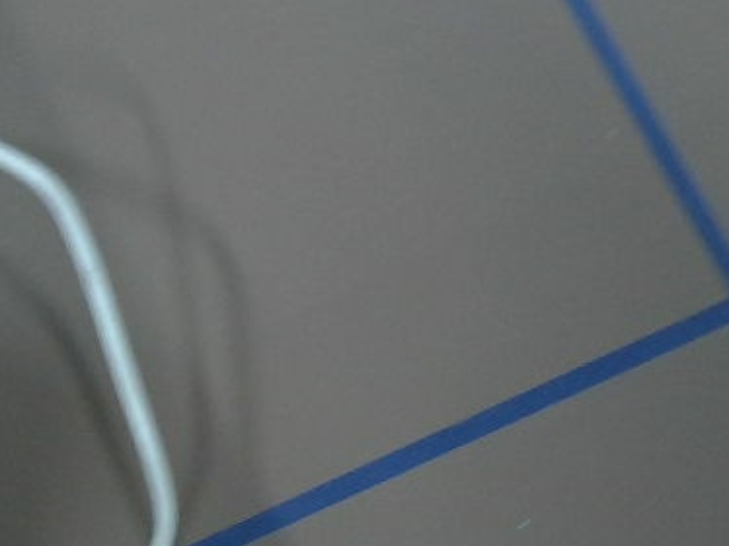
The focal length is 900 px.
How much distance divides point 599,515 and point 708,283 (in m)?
0.108

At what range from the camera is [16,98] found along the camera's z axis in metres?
0.406

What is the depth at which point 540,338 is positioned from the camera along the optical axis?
390 mm

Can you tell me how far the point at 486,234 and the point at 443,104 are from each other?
0.198 feet

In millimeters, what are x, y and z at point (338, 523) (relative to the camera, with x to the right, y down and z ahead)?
(-11, 107, 384)

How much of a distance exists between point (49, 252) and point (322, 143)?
0.131 meters

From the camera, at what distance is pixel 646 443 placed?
0.384m

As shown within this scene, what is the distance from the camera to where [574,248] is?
1.290 ft

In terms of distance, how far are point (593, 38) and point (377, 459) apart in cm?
20.4

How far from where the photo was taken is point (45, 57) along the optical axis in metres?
0.407

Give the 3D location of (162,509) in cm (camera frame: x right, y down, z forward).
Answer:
(-8.8, 10.3, 38.5)

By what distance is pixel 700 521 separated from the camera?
14.99 inches

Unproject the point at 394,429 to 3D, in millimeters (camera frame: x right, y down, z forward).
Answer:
(13, 67, 387)

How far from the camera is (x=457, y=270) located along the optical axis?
1.291ft

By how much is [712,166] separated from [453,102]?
0.370 ft

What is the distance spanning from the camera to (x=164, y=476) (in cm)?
38.7

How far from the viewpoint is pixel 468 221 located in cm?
39.6

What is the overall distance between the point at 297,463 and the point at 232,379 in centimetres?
4.6
